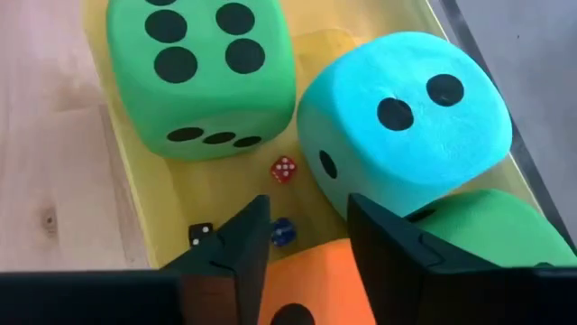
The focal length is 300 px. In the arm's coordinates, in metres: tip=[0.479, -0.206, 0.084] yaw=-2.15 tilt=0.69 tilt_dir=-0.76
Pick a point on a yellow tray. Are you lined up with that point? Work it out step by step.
Yellow tray: at (160, 217)
Spot straight below the gripper: (286, 231)
Error right in the image ≈ -0.078 m
Error up in the image ≈ 0.008 m
Image right, in the arm's axes = (cos(yaw), sin(yaw)) = (cos(-2.15), sin(-2.15)) = (-0.547, -0.837)
Image up, in the arm's axes = (-sin(yaw), cos(yaw)) = (0.837, -0.547)
Move = error right * image right + error up * image up = -0.078 * (-0.547, -0.837) + 0.008 * (0.837, -0.547) = (0.049, 0.061) m
Target = tip + move = (0.479, -0.206) + (0.049, 0.061) = (0.528, -0.145) m
Length of the move = sqrt(0.049^2 + 0.061^2) = 0.078 m
Lined up (within 0.02 m)? 0.078 >= 0.02, so no
